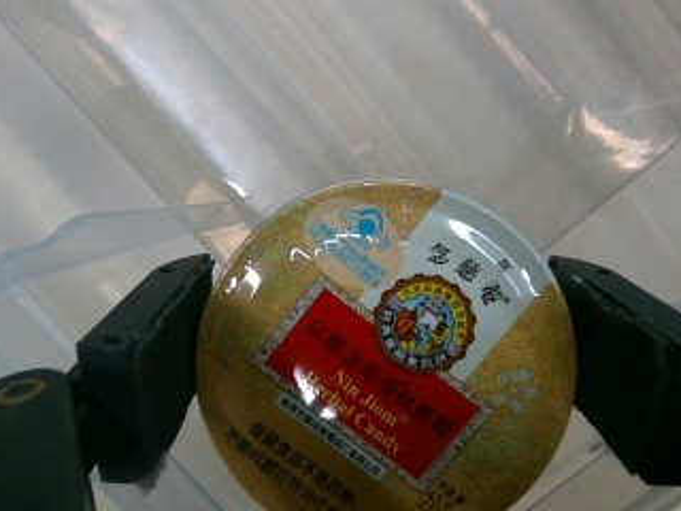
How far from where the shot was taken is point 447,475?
73mm

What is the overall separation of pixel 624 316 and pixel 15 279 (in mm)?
203

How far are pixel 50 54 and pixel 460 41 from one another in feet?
0.487

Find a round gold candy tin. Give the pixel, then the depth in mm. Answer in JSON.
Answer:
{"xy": [386, 350], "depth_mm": 71}

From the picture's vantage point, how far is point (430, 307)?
71mm

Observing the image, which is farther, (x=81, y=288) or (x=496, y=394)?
(x=81, y=288)

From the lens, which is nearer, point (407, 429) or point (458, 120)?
point (407, 429)

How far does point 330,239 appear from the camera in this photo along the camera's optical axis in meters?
0.070

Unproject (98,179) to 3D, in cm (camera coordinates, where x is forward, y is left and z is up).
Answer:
(17.3, 9.1, 2.9)

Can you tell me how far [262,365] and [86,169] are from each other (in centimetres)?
14.0

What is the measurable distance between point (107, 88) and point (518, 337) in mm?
166

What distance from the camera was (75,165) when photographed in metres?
0.173

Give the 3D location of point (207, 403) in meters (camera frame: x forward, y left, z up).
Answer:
(0.073, 0.021, -0.024)

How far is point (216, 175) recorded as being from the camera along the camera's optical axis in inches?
6.74

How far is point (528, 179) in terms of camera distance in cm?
16.7

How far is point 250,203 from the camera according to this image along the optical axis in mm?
172

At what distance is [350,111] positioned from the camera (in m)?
0.166

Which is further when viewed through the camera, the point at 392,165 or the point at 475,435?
the point at 392,165
